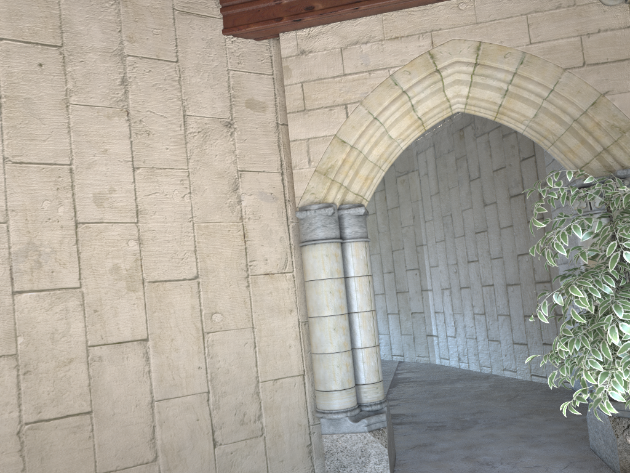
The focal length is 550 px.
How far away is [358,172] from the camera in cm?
361

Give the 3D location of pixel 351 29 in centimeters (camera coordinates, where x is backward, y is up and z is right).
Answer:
(-352, 150, 24)

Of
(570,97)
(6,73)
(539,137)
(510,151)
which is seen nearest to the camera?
(6,73)

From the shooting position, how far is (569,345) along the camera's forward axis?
6.81ft

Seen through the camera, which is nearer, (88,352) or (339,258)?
(88,352)

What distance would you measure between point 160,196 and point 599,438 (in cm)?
307

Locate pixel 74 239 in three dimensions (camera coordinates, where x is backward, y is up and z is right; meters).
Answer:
(-2.97, 0.12, -1.31)

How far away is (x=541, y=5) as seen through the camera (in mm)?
3295

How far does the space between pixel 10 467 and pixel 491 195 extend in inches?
220

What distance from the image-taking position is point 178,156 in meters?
3.32

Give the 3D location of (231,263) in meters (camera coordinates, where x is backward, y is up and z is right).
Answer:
(-3.42, -0.01, -0.53)

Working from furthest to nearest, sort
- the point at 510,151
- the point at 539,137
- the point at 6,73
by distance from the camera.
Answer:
the point at 510,151 > the point at 539,137 > the point at 6,73

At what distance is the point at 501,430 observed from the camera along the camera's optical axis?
4.27 meters

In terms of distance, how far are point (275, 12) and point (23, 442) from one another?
2.89m

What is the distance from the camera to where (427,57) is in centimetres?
341

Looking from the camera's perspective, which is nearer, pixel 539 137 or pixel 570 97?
pixel 570 97

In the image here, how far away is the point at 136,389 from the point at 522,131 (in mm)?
2836

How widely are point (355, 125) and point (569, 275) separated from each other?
1.66 m

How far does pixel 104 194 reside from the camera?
10.1 feet

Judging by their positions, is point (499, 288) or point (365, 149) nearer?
point (365, 149)

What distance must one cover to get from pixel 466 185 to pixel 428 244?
131cm

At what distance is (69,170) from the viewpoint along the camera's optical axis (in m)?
3.00

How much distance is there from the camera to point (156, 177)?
324 cm
